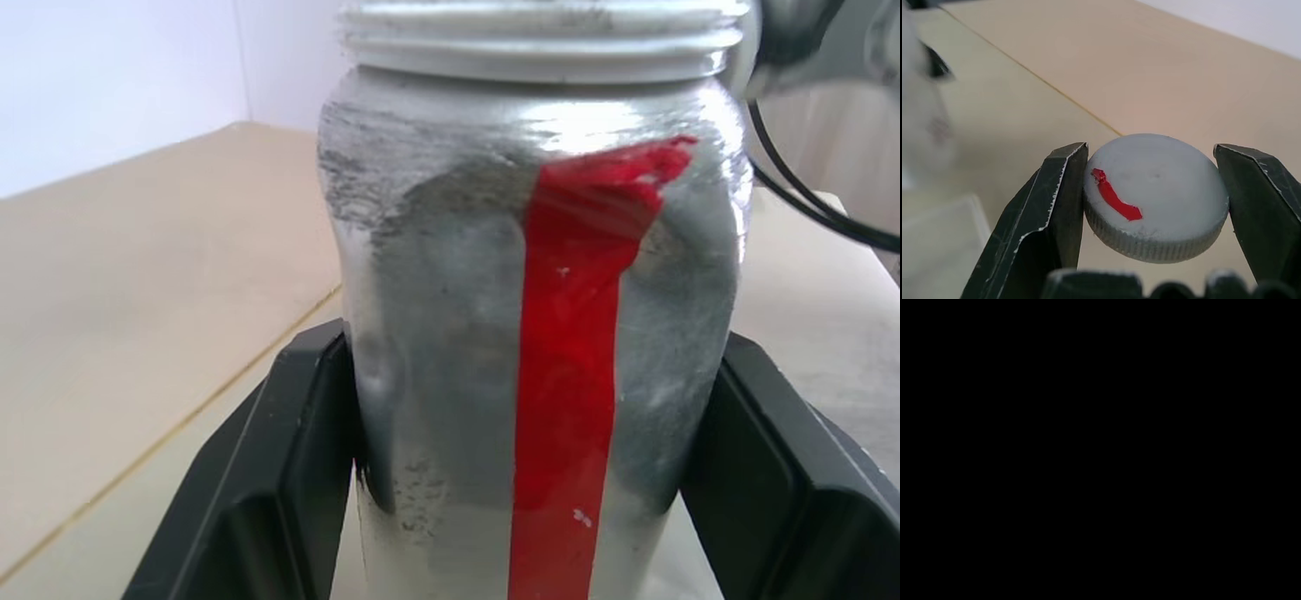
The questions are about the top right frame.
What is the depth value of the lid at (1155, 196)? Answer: 8.3 cm
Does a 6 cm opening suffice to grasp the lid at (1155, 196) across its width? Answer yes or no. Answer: yes
